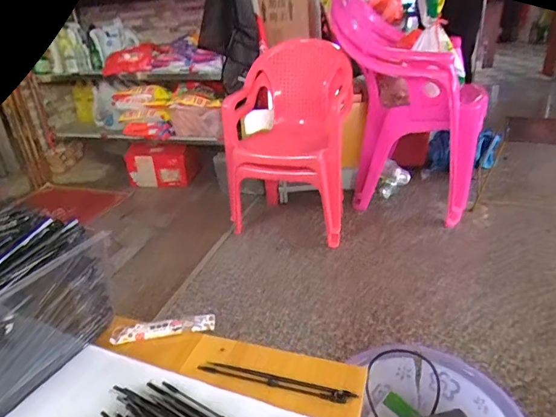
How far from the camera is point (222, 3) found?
1.950 metres

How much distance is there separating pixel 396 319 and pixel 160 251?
100.2 cm

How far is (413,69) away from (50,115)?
2.093 metres

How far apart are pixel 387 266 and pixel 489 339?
0.438 metres

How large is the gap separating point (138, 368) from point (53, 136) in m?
2.451

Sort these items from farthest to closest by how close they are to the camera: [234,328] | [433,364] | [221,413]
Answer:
1. [234,328]
2. [433,364]
3. [221,413]

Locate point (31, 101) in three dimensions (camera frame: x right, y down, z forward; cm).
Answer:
(-141.0, -60.9, 235.8)

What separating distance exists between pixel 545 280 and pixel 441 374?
0.867 meters

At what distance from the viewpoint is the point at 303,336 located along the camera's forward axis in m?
1.219

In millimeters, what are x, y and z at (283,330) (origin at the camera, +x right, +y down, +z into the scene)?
(17, 365, 1238)

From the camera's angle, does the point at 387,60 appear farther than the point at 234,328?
Yes

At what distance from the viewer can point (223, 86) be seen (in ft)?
6.609

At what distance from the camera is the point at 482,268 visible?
1.433 m

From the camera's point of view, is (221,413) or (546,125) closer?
(221,413)

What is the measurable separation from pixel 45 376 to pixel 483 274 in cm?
133.6

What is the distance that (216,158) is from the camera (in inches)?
87.12

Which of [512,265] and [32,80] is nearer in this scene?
[512,265]

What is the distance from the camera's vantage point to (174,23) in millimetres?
2605

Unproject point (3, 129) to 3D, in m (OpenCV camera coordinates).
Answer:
(-1.520, -0.440, 2.285)

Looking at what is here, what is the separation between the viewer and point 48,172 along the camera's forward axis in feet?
8.089

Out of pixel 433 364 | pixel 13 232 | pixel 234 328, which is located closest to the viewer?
pixel 13 232

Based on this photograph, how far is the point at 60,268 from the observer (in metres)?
0.481

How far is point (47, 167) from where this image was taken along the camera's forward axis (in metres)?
2.458
